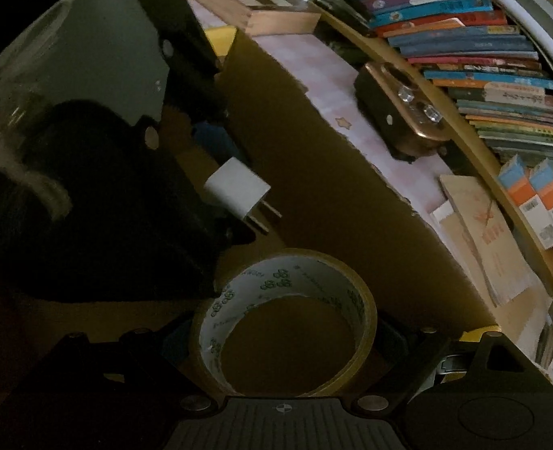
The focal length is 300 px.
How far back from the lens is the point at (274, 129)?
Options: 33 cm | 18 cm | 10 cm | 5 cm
18 cm
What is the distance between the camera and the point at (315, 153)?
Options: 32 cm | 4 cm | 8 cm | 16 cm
16 cm
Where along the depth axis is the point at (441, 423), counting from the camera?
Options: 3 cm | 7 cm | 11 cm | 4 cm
4 cm
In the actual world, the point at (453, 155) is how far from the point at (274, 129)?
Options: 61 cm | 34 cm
34 cm
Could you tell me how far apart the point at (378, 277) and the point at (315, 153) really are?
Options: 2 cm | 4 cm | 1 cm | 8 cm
8 cm
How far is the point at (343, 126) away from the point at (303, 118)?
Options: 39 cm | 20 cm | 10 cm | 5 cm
20 cm
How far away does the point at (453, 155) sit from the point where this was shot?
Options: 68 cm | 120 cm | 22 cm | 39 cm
39 cm
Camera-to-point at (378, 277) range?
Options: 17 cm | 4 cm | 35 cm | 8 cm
17 cm
